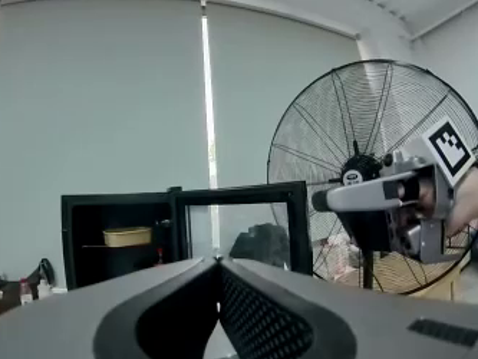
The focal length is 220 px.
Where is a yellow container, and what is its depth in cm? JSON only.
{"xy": [127, 237], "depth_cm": 64.5}
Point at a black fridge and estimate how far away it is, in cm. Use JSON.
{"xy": [86, 246], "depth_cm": 62.6}
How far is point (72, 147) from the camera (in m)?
1.138
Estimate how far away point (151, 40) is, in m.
1.365
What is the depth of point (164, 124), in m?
1.298
